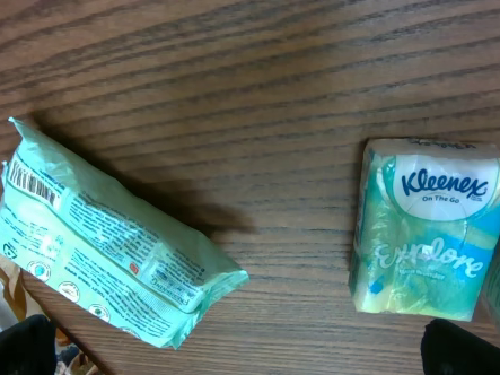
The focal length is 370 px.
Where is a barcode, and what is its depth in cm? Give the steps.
Location: (23, 179)
Edge pixels: (10, 169), (56, 197)
Apparent size = sqrt((56 - 10)^2 + (197 - 169)^2) = 54 px
True size: about 2.5 cm
Depth = focal length * true size / apparent size = 370 * 2.5 / 54 = 17.1 cm
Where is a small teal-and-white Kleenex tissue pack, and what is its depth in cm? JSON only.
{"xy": [437, 184], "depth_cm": 13.4}
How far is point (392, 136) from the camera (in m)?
0.15
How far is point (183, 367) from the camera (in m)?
0.24
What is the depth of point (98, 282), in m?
0.18
